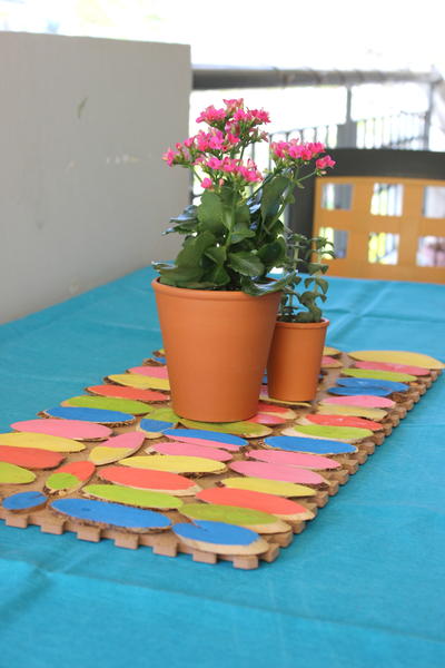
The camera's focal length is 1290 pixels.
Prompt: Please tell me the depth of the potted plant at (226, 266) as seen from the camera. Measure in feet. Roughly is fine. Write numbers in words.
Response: five feet

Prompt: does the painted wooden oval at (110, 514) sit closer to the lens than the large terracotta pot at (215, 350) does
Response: yes

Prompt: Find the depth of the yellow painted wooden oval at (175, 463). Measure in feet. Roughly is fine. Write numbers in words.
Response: four feet

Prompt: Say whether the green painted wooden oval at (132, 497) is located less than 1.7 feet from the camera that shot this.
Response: no

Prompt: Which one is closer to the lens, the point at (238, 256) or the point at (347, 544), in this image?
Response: the point at (347, 544)

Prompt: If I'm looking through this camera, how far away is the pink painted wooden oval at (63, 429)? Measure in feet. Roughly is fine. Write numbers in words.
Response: five feet

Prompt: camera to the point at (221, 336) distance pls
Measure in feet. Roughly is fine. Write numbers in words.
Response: five feet

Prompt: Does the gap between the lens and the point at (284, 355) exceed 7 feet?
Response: no

